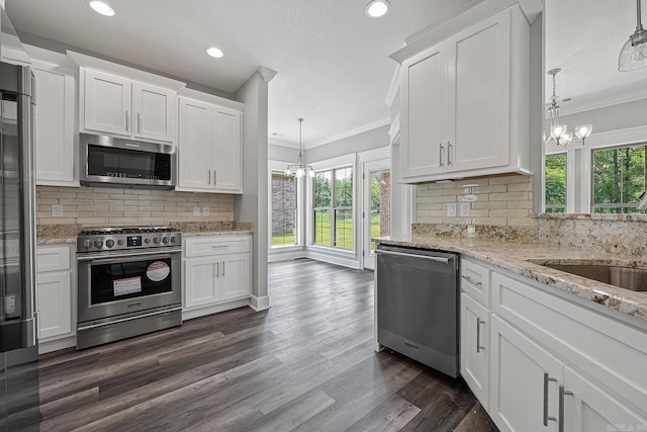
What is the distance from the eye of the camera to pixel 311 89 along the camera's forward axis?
3.77m

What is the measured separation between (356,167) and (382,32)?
310cm

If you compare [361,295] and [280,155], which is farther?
[280,155]

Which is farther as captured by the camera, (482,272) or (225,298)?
(225,298)

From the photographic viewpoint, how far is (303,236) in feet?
22.0

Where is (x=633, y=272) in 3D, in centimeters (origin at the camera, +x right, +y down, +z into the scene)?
(149, 27, 130)

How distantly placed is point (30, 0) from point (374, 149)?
14.9 feet

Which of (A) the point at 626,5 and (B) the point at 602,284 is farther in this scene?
(A) the point at 626,5

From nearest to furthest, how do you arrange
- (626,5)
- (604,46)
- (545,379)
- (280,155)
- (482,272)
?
(545,379), (482,272), (626,5), (604,46), (280,155)

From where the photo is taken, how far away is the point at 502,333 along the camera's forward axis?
1.33m

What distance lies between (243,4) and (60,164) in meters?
2.17

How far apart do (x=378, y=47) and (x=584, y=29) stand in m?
1.87

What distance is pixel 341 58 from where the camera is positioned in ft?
9.75

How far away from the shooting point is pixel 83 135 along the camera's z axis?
2.52 m

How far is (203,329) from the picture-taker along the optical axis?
2.74 meters

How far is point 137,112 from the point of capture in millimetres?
2787

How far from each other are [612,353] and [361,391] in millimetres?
1387

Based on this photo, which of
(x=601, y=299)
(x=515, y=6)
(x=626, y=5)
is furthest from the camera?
(x=626, y=5)

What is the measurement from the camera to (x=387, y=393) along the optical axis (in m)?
1.76

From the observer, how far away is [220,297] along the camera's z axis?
313cm

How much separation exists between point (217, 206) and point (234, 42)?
6.57 feet

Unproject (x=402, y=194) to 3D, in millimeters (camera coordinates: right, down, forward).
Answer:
(1275, -341, 4359)

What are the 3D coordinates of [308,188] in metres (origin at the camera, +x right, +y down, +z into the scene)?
(-0.36, -0.67, 6.62)
